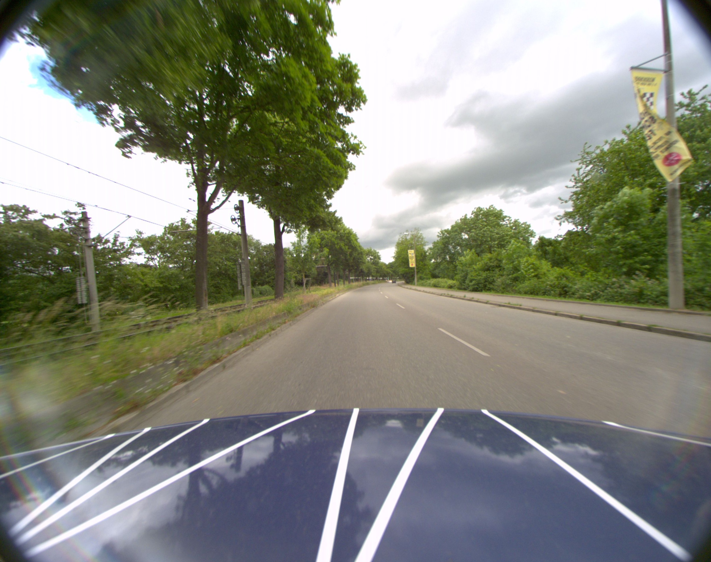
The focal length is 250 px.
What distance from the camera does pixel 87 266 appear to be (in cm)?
1560

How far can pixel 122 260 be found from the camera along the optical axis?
72.6 ft

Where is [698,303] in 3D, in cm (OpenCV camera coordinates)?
(1143, 65, 835)

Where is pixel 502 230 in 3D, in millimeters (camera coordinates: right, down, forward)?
(23844, -8767, 40808)

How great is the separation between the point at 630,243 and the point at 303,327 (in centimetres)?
1527

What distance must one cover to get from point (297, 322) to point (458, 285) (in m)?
21.7

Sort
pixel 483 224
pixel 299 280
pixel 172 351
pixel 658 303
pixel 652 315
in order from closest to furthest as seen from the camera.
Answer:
pixel 172 351 → pixel 652 315 → pixel 658 303 → pixel 483 224 → pixel 299 280

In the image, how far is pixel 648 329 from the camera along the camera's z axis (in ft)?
21.5

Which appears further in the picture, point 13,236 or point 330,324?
point 13,236

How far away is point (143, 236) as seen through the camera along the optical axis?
89.2ft

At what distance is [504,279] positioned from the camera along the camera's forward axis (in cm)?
1905

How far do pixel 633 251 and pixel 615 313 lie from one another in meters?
5.98

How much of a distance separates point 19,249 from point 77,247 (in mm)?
5643

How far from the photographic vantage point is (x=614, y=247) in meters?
12.3

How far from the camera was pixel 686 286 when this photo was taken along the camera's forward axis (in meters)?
8.88

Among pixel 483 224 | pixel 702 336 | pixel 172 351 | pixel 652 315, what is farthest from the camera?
pixel 483 224

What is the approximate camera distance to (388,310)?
14.2 m

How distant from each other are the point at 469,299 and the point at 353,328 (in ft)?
38.6

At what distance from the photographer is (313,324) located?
10.0 m

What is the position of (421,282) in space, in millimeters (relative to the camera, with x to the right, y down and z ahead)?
(13036, -191, 50473)

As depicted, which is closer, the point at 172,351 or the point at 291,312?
the point at 172,351

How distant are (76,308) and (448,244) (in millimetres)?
55375

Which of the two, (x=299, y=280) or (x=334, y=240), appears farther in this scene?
(x=299, y=280)
